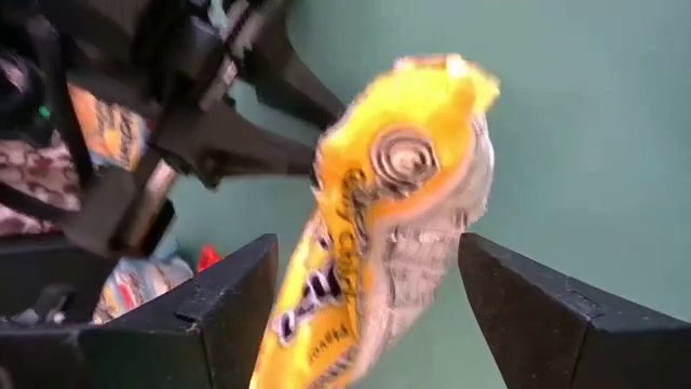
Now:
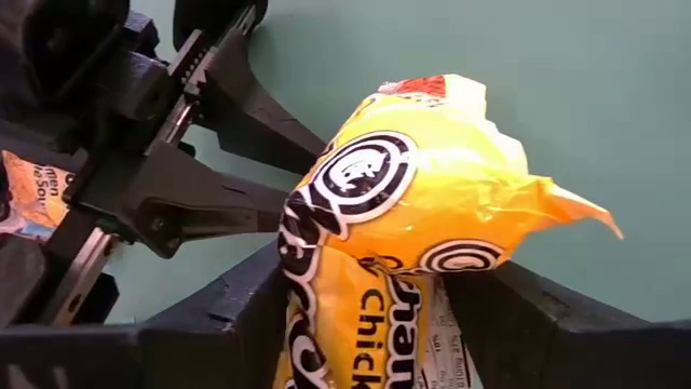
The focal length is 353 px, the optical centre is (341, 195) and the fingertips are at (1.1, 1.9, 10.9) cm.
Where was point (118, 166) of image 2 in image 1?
[183, 118]
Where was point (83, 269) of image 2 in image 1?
[157, 195]
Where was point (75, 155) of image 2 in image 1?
[149, 104]
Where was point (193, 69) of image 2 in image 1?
[240, 33]
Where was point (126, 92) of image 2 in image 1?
[192, 58]
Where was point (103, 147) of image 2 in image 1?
[170, 100]
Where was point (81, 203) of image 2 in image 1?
[158, 145]
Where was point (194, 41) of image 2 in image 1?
[242, 12]
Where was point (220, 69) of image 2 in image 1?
[264, 39]
